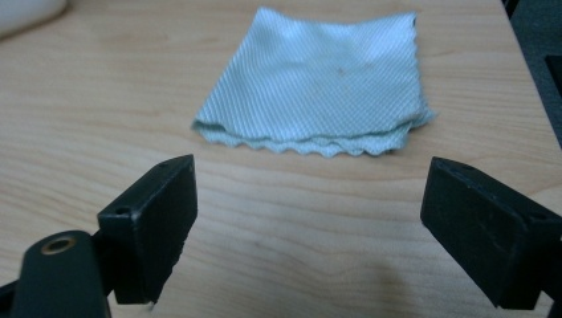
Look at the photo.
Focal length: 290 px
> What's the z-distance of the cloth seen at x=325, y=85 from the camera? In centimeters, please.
18.3
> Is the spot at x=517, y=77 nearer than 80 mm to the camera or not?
No.
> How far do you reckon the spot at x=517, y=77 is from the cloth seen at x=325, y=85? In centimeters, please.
11.8
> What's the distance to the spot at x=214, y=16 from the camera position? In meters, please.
0.274
